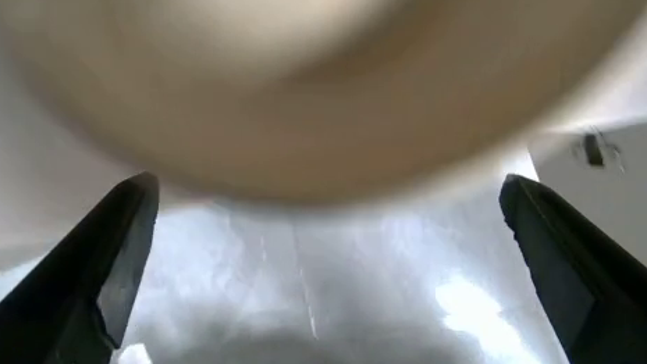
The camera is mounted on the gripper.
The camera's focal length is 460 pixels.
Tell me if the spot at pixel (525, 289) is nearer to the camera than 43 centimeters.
Nope.

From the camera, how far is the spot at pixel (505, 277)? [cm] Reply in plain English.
The depth is 64.0 centimeters.

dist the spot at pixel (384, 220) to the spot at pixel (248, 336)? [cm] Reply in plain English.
They're about 25.7 centimeters apart.

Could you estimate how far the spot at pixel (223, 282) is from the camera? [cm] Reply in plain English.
64.1 centimeters or so.

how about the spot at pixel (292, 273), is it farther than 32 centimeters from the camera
Yep.

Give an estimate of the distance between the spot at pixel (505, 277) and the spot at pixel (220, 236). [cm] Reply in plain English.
I get 40.5 centimeters.

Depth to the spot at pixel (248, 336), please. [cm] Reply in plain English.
Estimated at 64.0 centimeters.

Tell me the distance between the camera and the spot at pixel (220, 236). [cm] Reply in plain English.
Its depth is about 64.4 centimeters.

